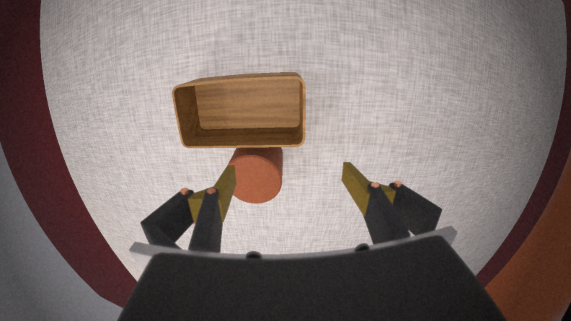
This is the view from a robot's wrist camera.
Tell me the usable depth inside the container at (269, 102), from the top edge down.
1.6 inches
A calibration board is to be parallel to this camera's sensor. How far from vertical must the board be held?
62°
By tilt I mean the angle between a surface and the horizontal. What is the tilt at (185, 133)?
90°
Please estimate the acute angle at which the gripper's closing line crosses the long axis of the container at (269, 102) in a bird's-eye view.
1°
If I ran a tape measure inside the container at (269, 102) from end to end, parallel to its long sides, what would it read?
4.0 inches
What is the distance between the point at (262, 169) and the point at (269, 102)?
2.6 inches
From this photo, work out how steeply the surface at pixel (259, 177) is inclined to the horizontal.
0°
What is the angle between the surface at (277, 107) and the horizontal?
0°
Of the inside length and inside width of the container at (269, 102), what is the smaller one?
2.0 inches
